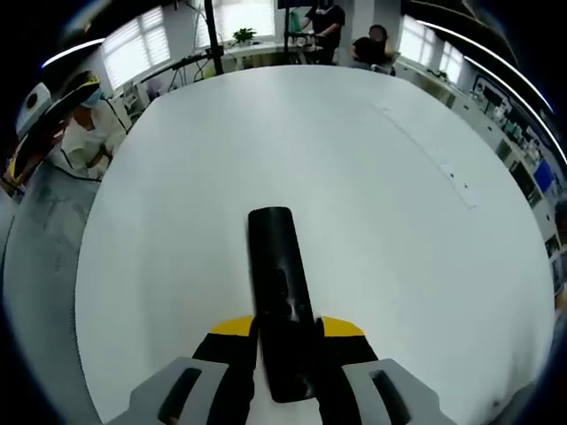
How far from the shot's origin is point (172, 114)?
320 mm

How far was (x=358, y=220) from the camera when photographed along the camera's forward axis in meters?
0.168

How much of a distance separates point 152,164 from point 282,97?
0.895 feet

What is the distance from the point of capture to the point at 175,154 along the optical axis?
231 mm

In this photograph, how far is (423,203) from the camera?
0.585ft

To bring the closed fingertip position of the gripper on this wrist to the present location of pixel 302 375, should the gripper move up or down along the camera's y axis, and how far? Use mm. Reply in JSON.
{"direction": "down", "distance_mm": 34}

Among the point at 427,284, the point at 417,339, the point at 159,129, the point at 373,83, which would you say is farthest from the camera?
the point at 373,83

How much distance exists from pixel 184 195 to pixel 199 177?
0.029 metres

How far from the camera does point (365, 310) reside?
12.7cm

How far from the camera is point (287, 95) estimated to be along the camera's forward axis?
324 millimetres

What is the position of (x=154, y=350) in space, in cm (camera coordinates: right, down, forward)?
(-11.4, 11.0, 10.6)

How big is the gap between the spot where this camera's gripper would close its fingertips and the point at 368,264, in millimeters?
66

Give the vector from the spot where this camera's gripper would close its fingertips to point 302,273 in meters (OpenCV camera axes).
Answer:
(0.001, -0.021, 0.002)

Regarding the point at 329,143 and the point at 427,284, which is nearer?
the point at 427,284

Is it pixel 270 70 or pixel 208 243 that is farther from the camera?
pixel 270 70

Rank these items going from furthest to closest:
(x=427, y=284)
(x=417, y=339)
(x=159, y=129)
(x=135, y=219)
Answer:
1. (x=159, y=129)
2. (x=135, y=219)
3. (x=427, y=284)
4. (x=417, y=339)

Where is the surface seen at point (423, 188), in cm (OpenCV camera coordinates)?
(18.0, -4.8, 19.1)

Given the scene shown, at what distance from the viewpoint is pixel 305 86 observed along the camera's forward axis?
1.176 ft

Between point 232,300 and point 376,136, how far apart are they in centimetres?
29.0

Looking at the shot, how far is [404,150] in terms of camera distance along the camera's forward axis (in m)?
0.229

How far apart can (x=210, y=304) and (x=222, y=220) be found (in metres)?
0.078

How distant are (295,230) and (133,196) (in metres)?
0.226

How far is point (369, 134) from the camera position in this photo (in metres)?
0.246

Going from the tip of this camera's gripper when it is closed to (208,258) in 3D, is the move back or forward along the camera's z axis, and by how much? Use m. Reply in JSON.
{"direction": "forward", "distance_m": 0.024}

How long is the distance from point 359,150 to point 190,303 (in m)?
0.259

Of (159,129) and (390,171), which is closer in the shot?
(390,171)

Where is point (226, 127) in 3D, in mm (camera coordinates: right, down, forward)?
(-92, -154, 258)
